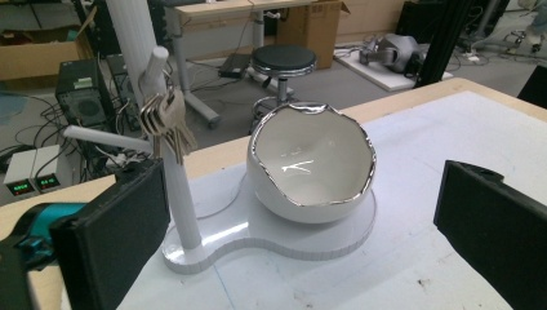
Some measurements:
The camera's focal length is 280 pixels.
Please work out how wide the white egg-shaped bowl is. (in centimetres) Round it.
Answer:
About 13 centimetres.
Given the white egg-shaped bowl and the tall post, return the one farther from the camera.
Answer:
The white egg-shaped bowl, by depth.
